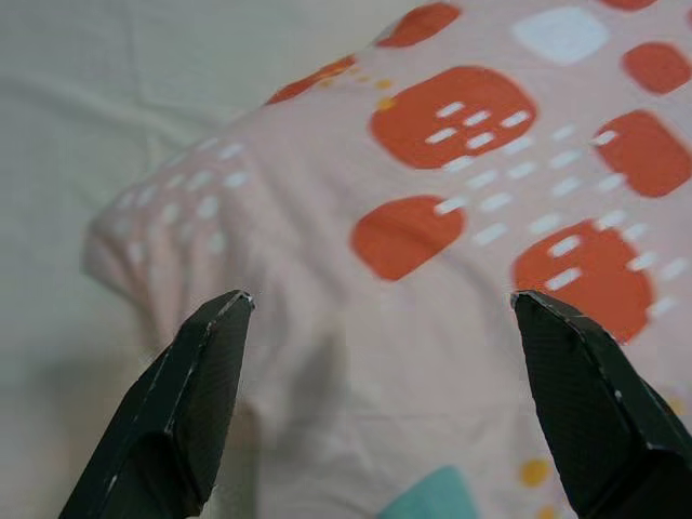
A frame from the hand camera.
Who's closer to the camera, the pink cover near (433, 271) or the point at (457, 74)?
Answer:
The pink cover near (433, 271).
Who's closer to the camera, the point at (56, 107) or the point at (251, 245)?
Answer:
The point at (251, 245).
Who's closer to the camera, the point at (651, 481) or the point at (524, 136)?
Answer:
The point at (651, 481).
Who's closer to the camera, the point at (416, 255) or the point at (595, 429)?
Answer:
The point at (595, 429).
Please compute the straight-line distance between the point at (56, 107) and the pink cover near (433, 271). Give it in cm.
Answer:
44.9 centimetres.
